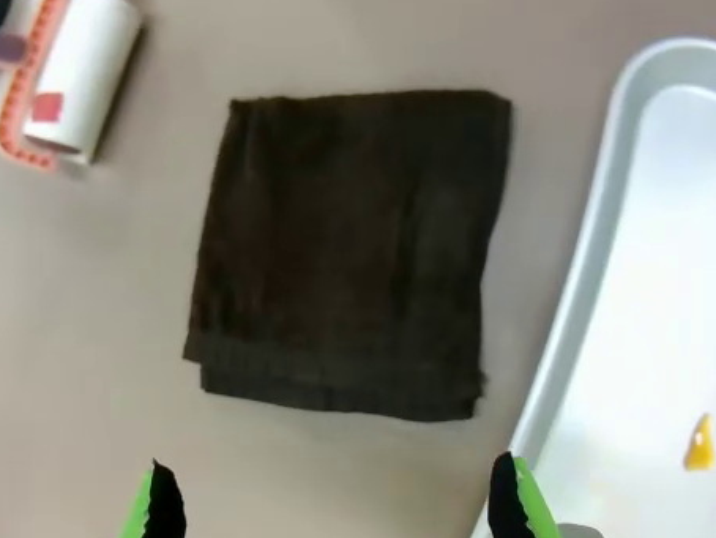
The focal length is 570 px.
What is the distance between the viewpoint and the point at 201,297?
0.313m

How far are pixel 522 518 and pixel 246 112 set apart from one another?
27.7cm

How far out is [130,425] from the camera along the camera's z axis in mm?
328

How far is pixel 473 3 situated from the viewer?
0.293 m

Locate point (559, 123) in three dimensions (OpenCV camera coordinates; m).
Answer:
(0.102, -0.074, 0.274)

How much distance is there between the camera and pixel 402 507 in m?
0.275

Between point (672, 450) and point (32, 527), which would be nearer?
point (672, 450)

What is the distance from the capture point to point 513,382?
0.876ft

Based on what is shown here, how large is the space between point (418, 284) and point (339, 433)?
0.287 ft

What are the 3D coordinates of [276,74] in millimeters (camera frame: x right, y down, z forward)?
(-46, -114, 323)

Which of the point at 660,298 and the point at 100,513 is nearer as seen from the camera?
the point at 660,298

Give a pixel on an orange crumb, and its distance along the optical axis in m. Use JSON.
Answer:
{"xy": [702, 444], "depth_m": 0.234}

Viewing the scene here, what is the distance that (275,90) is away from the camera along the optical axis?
322mm

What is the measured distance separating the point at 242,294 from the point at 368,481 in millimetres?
120

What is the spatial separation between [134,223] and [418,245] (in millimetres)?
181

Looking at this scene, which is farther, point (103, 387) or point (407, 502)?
point (103, 387)

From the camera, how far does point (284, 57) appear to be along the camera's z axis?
1.059 ft

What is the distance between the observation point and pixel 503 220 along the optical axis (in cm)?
27.7

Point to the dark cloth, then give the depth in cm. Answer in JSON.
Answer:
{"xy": [352, 246], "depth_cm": 29.0}
